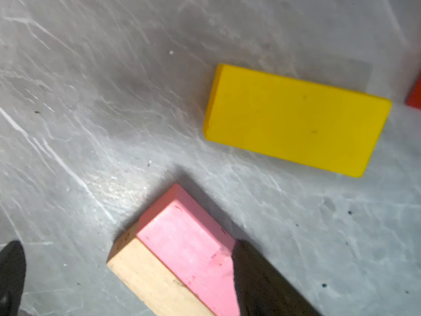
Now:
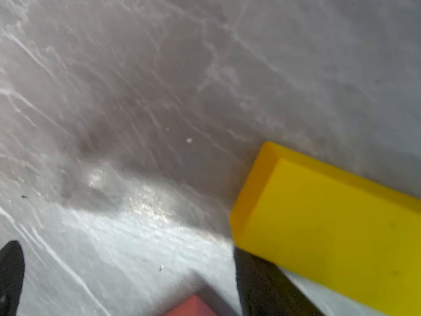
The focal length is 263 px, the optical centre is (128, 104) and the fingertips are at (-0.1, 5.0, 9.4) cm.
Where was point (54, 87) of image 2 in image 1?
[66, 15]
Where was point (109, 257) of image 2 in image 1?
[107, 159]
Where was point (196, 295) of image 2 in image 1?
[176, 183]
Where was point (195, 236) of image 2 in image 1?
[176, 132]
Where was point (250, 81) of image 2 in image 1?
[216, 2]
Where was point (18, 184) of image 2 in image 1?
[32, 101]
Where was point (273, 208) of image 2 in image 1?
[227, 102]
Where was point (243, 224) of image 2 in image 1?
[208, 118]
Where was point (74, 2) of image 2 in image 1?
out of view
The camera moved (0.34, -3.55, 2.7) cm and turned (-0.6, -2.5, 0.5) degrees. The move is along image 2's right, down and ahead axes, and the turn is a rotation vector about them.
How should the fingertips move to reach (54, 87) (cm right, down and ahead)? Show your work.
In image 1: (66, 15)
Lens distortion: small, but non-square pixels can throw off triangulation
Depth ≈ 10.1 cm
Right of the camera = (x − centre x) × depth ÷ focal length = (54 − 128) × 10.1 ÷ 263 = -2.8 cm
Down from the camera = (y − centre y) × depth ÷ focal length = (87 − 104) × 10.1 ÷ 263 = -0.7 cm
Offset = (right, down, depth) − fingertips = (-2.8, -0.7, 10.1) − (-0.1, 5.0, 9.4) = (-2.7, -5.7, 0.7) cm
Between the fingers? no
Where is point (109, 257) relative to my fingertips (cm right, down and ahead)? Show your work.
In image 1: (107, 159)
Lens distortion: small
Corrected for the turn = (107, 159) rotated by (0.6, 2.5, -0.5) degrees = (119, 156)
Shift in y = 156 − 257 = -101 px
Pixels from centre = 156 − 104 = 52 px
Depth = (focal length × move down − pixels from centre × move ahead) ÷ shift = (263 × (-3.55) − 52 × 2.7) ÷ (-101) = (-933.65 − 140.4) ÷ (-101) = -1074.05 ÷ (-101) = 10.6 cm
Right of the camera ≈ -0.8 cm
Down from the camera ≈ 5.8 cm
Offset = (right, down, depth) − fingertips = (-0.8, 5.8, 10.6) − (-0.1, 5.0, 9.4) = (-0.7, 0.8, 1.2) cm
Between the fingers? maybe
